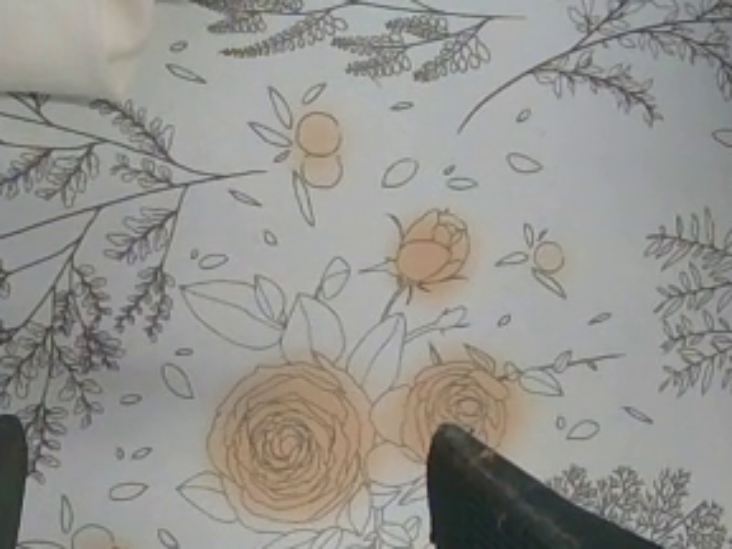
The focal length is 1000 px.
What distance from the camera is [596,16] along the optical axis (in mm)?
251

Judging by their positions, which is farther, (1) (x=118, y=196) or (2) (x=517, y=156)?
(2) (x=517, y=156)

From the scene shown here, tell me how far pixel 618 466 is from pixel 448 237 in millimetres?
73

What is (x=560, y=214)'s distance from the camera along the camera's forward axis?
0.823ft

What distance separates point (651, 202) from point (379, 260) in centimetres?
7.1

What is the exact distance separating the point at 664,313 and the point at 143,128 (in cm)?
13.6

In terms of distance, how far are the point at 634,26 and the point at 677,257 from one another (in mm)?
57

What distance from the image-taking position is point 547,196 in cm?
25.0

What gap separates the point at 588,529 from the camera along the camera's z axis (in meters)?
0.103

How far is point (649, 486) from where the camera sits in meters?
0.261

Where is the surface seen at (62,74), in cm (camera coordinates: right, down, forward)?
(-6.3, -4.1, 20.1)

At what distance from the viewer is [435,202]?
0.241 m

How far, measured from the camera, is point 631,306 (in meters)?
0.257

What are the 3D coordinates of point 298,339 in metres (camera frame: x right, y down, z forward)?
(-0.016, 0.015, 0.233)

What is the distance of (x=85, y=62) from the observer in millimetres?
199

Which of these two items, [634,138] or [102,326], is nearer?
[102,326]

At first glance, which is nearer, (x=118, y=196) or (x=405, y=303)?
(x=118, y=196)

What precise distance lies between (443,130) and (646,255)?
61 mm

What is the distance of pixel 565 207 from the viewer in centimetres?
25.1

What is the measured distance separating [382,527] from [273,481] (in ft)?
0.097

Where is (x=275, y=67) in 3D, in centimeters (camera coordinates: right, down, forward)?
(-2.1, -4.7, 22.9)
